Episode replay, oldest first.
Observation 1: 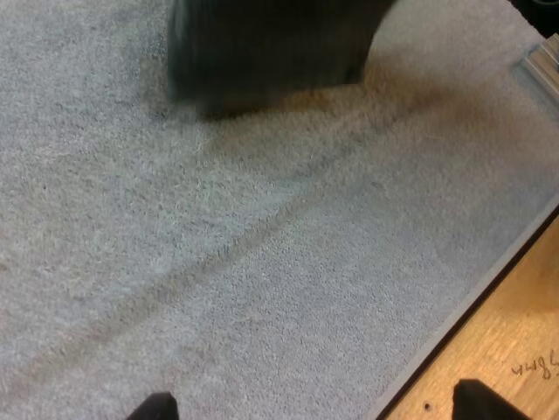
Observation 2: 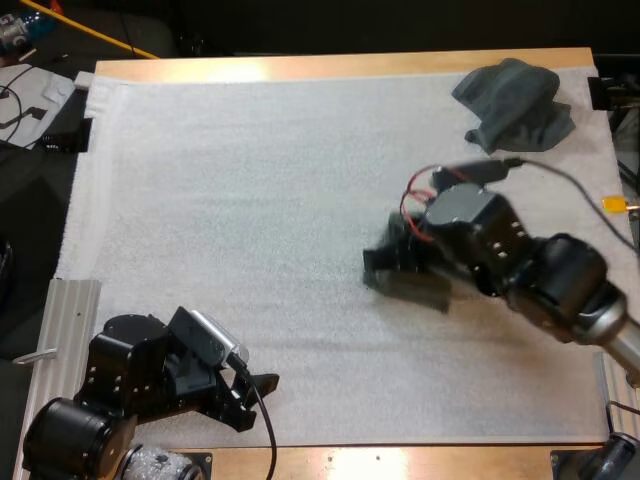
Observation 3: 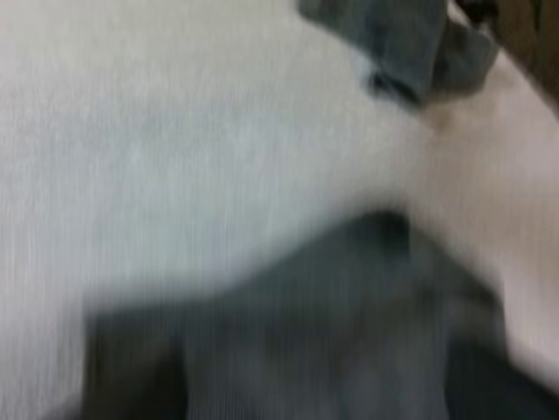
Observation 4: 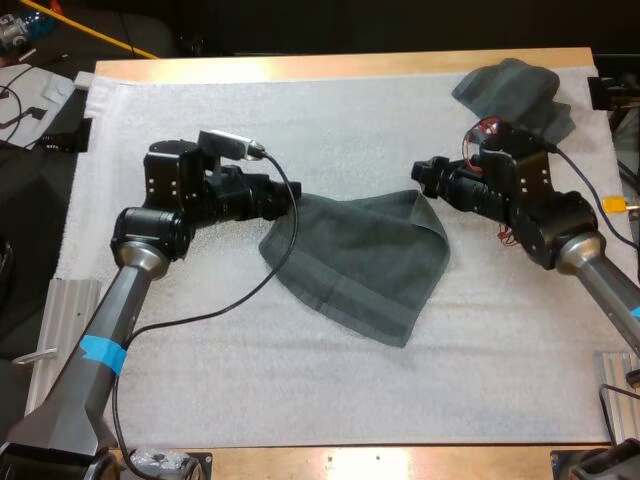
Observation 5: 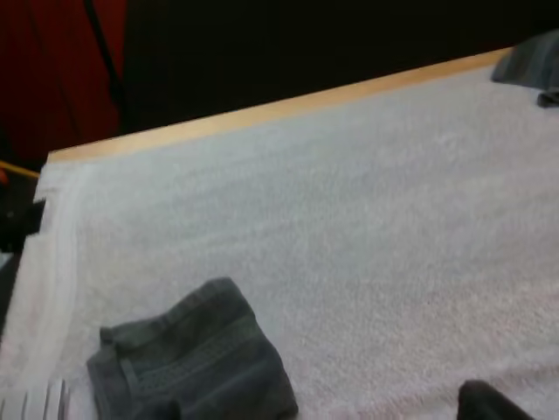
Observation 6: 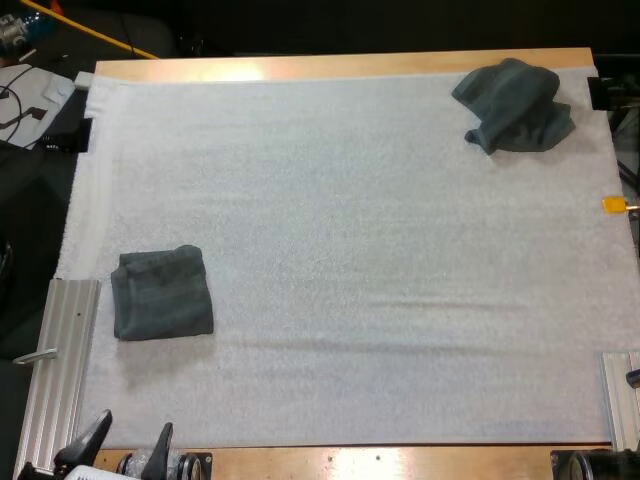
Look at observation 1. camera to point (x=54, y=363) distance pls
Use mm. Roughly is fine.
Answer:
279
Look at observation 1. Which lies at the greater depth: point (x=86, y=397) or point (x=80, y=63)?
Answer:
point (x=80, y=63)
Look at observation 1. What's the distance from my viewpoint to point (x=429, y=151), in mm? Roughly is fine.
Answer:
430
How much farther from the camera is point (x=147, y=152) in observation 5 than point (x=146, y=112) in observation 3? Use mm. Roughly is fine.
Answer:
471
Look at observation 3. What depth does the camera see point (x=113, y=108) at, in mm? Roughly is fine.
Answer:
311
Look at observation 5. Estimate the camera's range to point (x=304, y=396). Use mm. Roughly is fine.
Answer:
443
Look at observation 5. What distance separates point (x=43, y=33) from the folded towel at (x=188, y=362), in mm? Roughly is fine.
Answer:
1279
